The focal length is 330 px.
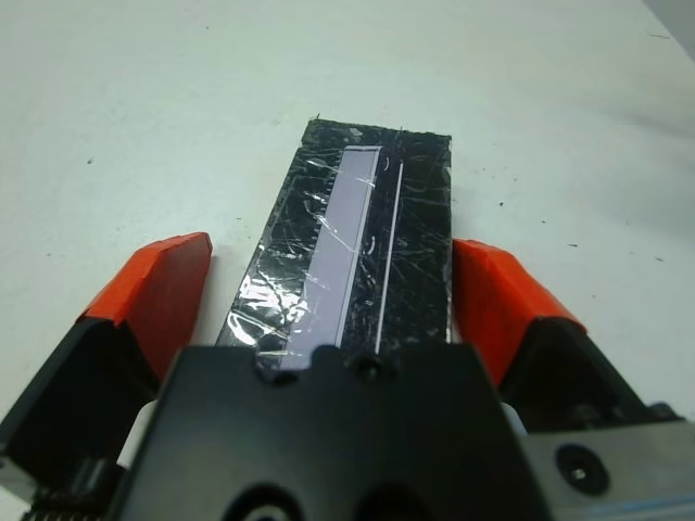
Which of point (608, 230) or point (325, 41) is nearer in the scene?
point (608, 230)

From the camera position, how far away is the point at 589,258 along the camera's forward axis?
147 mm

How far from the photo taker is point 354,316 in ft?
0.317

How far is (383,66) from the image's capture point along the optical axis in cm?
21.9

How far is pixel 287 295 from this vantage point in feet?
0.331

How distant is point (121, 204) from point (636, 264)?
246mm

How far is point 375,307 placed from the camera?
0.321 ft

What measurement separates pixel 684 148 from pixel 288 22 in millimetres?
275

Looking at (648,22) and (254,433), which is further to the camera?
(648,22)

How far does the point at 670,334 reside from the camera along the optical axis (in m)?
0.129

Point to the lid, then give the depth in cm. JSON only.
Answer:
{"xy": [359, 244], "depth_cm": 11.0}

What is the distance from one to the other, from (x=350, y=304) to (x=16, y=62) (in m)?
0.305

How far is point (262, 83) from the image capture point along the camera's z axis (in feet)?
0.694

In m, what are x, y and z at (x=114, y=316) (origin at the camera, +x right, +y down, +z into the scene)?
(-0.051, 0.010, 0.079)

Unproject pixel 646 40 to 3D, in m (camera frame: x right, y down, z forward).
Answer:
(0.265, -0.193, 0.254)

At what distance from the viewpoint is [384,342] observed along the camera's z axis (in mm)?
92

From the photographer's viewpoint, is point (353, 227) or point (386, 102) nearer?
point (353, 227)

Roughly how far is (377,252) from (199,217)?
96 millimetres
